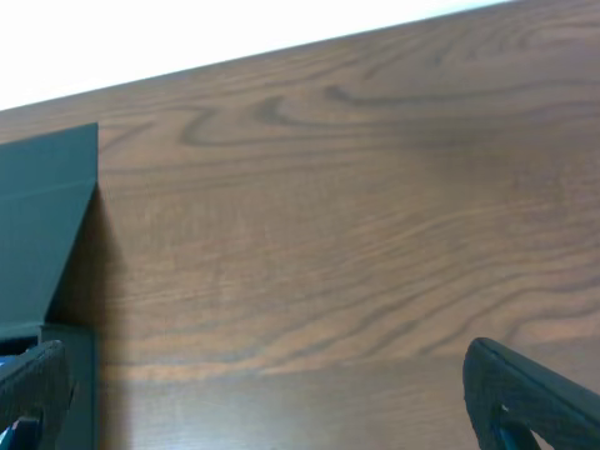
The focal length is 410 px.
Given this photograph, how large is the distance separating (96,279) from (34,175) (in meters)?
0.16

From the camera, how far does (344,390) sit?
35.8cm

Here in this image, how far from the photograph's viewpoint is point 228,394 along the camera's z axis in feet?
1.19

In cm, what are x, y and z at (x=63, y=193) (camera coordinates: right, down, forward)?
(-26.8, -3.6, 43.5)

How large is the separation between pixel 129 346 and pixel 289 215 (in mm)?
204

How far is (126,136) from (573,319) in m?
0.48

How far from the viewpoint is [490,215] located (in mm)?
393

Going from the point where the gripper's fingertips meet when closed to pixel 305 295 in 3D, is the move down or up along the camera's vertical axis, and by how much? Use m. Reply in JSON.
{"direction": "down", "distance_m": 0.032}

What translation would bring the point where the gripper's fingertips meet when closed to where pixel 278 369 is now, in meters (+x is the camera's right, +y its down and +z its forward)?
(-0.011, 0.096, 0.273)

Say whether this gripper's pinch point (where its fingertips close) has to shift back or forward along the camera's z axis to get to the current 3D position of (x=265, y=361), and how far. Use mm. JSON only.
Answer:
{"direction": "forward", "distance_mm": 275}

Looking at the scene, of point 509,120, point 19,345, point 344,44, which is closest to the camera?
point 19,345

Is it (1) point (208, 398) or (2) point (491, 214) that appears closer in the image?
(1) point (208, 398)

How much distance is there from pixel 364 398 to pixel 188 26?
1.356 ft

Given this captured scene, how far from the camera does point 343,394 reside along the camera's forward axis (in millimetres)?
357

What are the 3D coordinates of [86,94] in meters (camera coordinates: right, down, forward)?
(-0.265, -0.163, 0.479)

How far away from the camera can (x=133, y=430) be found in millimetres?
360

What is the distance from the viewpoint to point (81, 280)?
408 millimetres

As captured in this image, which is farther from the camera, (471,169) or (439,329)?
(471,169)

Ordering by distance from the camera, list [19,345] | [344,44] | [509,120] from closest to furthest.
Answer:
[19,345]
[509,120]
[344,44]

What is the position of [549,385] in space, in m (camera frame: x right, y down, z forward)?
(0.042, 0.028, 0.073)

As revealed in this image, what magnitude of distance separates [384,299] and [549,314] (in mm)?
136

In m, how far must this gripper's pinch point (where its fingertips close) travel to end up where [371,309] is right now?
0.29

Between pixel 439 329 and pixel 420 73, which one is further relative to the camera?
pixel 420 73

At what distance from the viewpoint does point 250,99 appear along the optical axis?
1.490 ft

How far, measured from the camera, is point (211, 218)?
1.363 feet

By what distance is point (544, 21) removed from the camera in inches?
17.67

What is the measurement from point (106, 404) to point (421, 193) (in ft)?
1.19
